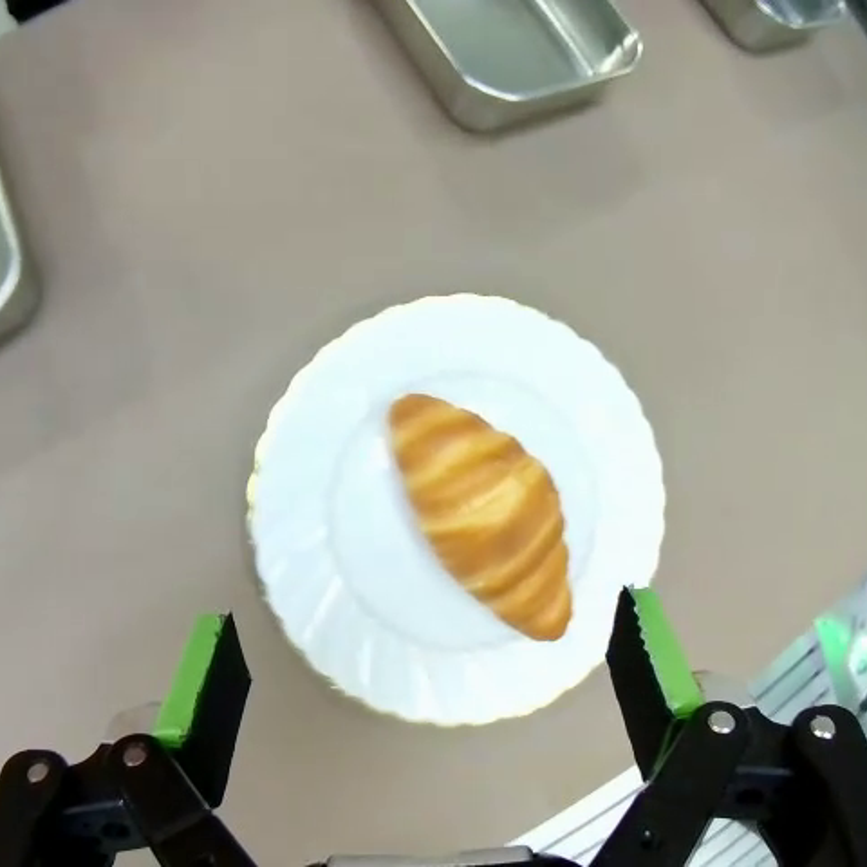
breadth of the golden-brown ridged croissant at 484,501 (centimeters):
6.5
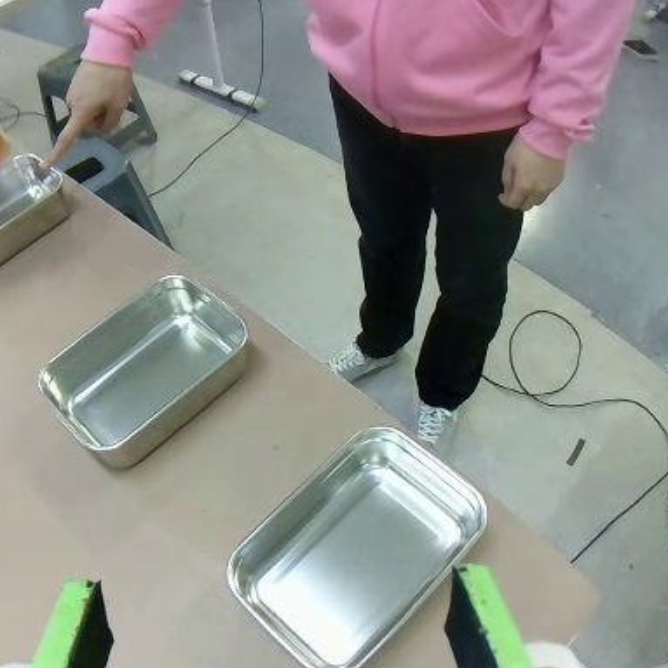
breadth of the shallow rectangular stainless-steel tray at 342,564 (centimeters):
13.1
